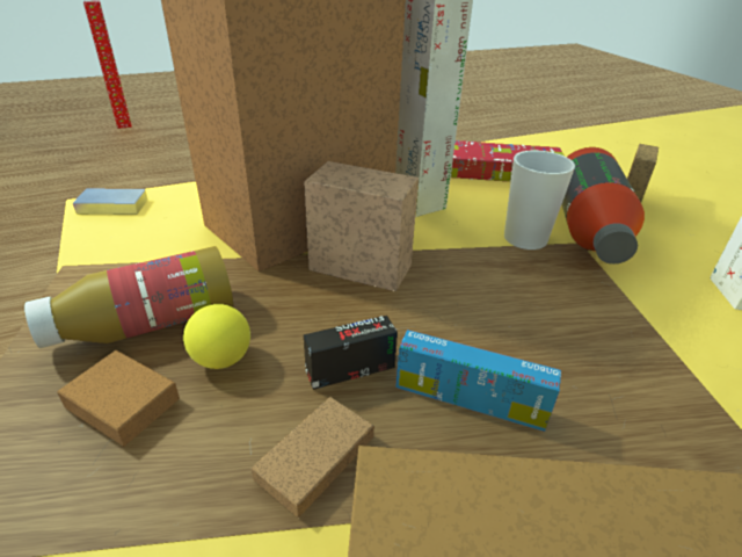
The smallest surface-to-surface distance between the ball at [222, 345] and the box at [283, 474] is 0.062 meters.
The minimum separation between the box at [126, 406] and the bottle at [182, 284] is 0.013 meters.
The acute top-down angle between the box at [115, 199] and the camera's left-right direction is 2 deg.
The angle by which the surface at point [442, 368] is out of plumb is 0 deg.
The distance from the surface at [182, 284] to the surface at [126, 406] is 0.085 meters.
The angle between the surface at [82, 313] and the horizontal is 60 deg.
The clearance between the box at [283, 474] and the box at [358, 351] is 0.017 meters.
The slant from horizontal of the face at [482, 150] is 0 deg.
